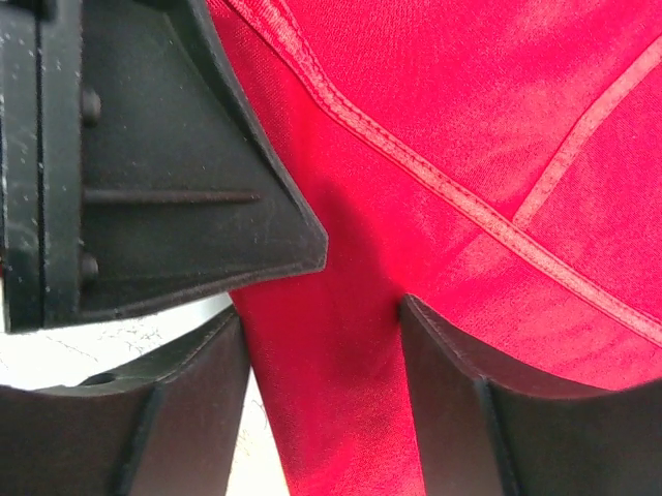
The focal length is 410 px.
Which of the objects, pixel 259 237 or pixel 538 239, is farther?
pixel 538 239

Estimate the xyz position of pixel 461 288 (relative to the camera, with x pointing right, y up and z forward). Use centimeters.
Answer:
(5.1, -1.4, 15.9)

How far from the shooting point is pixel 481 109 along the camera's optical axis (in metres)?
0.144

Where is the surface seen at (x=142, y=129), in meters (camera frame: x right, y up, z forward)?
(-0.039, 0.025, 0.082)

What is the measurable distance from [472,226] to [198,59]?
11.1 centimetres

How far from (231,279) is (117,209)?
3.2 centimetres

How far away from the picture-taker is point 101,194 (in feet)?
0.242

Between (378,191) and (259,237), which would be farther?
(378,191)

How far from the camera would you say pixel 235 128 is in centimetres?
9.8

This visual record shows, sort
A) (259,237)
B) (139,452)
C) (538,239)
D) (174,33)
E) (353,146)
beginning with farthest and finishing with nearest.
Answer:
(538,239) → (353,146) → (259,237) → (174,33) → (139,452)

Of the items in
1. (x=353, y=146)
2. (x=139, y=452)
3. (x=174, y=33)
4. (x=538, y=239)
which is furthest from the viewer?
(x=538, y=239)

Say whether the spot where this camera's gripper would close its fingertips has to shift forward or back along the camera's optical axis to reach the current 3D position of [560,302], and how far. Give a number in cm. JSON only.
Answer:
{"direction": "forward", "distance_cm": 1.9}

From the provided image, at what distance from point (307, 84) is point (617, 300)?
0.155 m

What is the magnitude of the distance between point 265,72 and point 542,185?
111mm

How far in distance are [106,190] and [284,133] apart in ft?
0.226

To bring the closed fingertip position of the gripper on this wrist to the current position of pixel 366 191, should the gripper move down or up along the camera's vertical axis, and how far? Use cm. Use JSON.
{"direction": "up", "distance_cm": 4.0}

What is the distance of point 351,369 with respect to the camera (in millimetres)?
149

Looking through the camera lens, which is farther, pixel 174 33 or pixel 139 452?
pixel 174 33

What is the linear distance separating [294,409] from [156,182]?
92 millimetres

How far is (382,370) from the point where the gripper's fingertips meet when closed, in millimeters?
33

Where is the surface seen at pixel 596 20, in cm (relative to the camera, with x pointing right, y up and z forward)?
(9.3, 8.2, 14.1)

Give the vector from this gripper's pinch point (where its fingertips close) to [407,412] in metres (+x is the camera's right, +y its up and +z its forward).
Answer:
(0.031, -0.044, 0.011)

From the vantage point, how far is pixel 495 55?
13.9 centimetres

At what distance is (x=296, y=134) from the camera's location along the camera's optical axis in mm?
133

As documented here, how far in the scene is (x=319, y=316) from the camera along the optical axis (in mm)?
140

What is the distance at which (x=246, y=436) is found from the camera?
0.544ft

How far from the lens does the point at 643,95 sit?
0.152 meters
